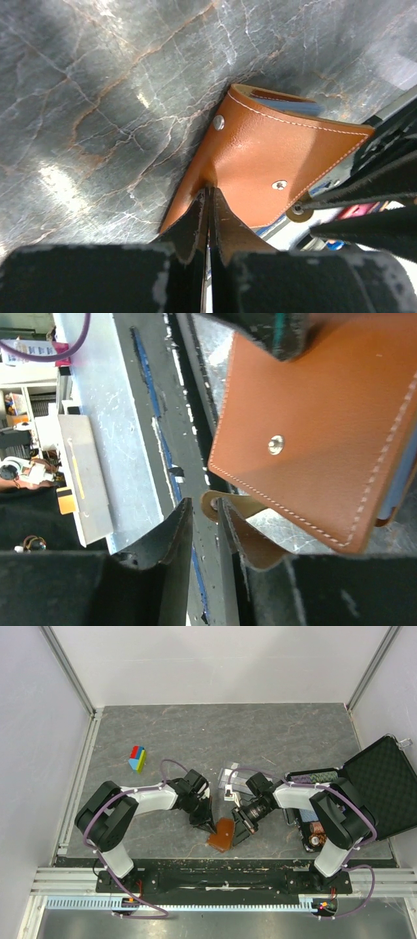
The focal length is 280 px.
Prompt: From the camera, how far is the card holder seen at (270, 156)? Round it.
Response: Estimated at 5 inches.

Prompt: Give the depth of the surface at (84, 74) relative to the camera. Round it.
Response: That's 3 inches.

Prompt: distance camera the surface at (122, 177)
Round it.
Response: It's roughly 5 inches from the lens.

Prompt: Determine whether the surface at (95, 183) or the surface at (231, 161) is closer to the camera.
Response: The surface at (95, 183) is closest.

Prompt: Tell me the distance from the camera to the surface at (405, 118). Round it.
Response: It's roughly 14 inches from the lens.

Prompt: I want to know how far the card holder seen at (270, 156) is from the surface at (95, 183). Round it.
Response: It comes to 3 inches.

